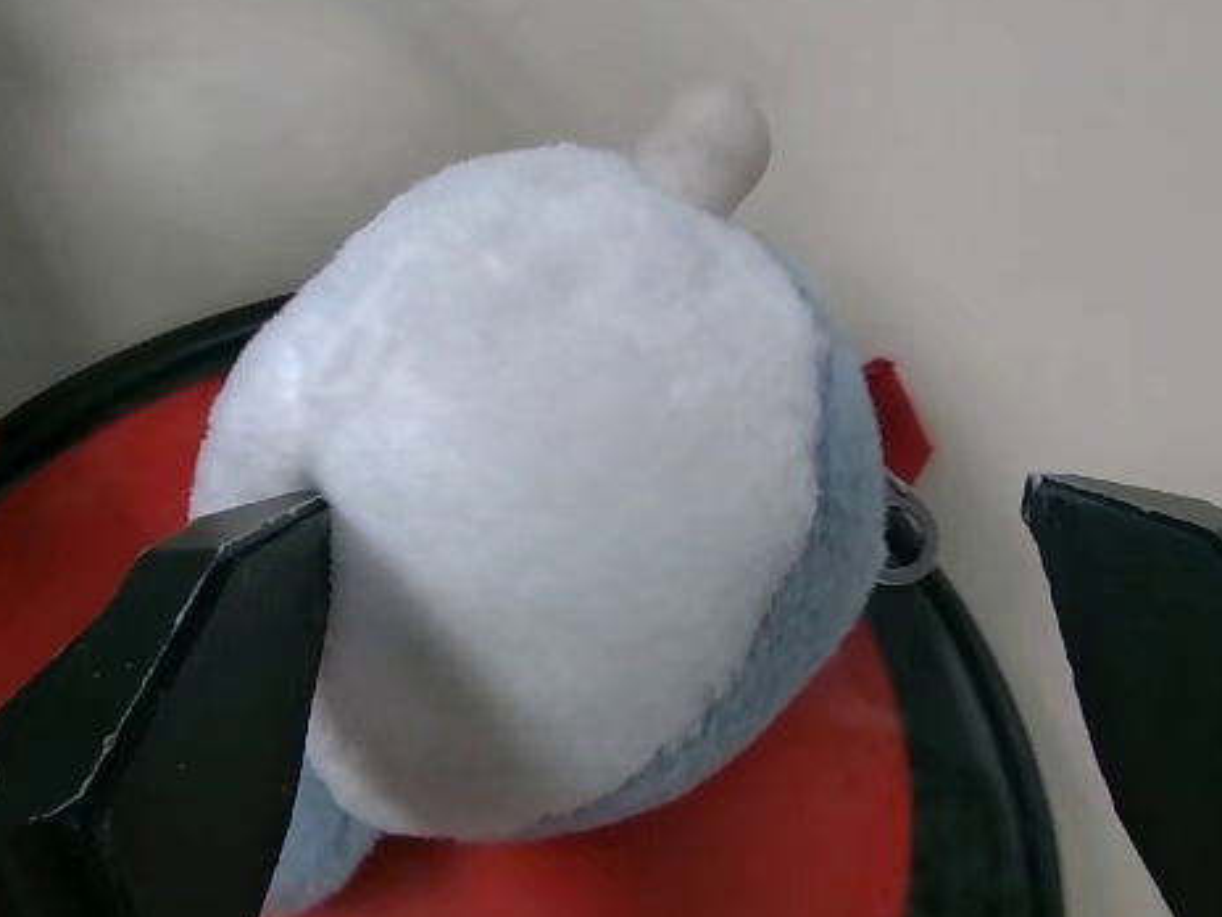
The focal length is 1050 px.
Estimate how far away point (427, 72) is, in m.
0.216
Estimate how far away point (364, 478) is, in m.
0.093
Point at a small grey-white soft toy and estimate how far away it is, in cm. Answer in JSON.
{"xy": [580, 417], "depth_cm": 9.3}
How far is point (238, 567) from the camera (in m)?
0.076
